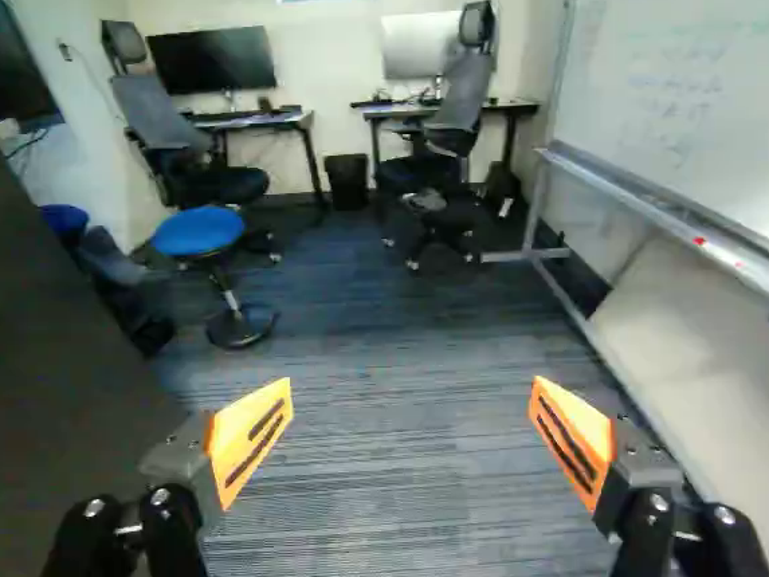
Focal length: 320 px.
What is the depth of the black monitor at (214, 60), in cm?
227.7
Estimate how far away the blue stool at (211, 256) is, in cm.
131.4
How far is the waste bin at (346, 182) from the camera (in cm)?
272.4
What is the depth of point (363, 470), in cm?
104.9
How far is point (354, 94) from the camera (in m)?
2.592
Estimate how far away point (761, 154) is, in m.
0.638
